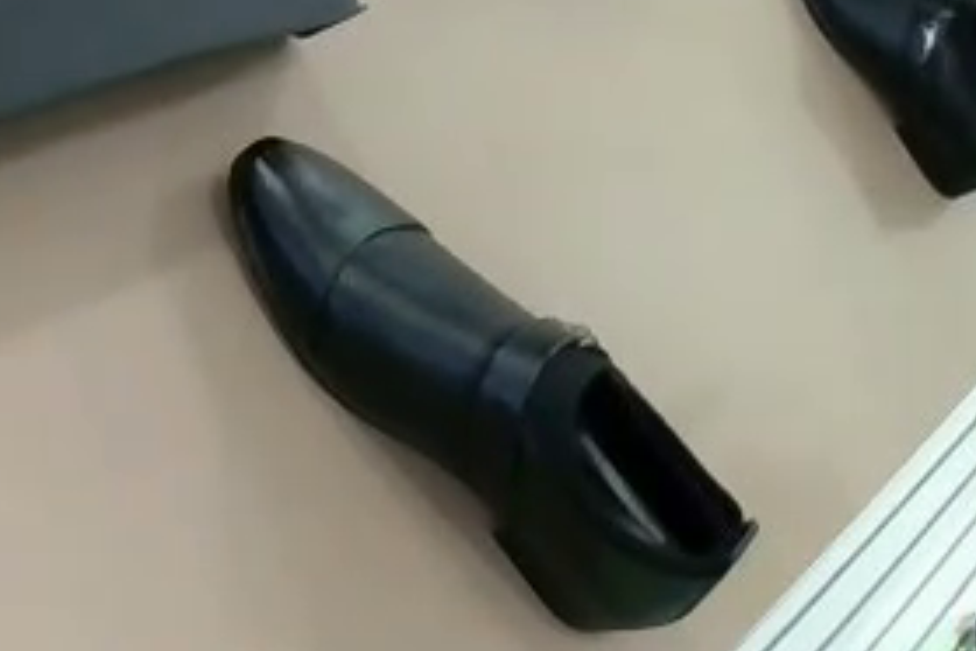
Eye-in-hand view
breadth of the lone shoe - 7.7 cm
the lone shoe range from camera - 50.0 cm
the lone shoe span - 26.9 cm
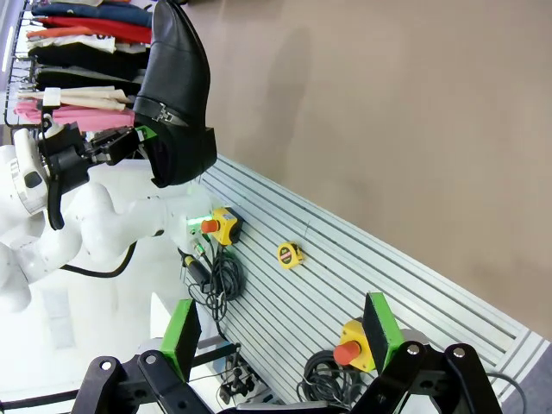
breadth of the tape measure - 6.4 cm
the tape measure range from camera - 70.3 cm
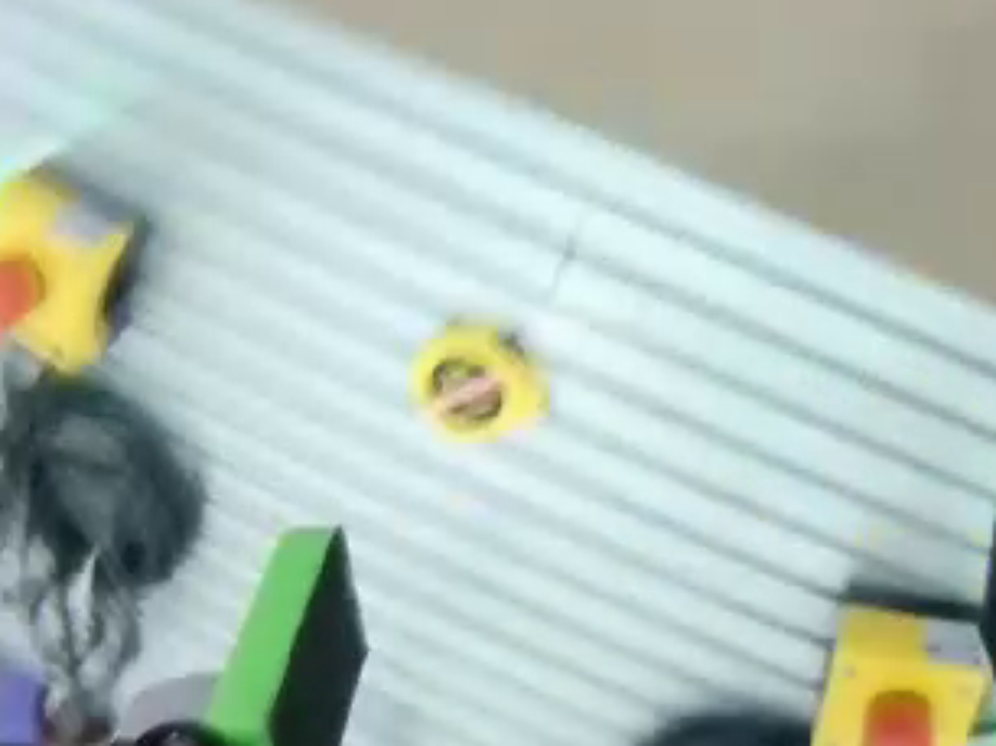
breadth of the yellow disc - 6.1 cm
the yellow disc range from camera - 56.2 cm
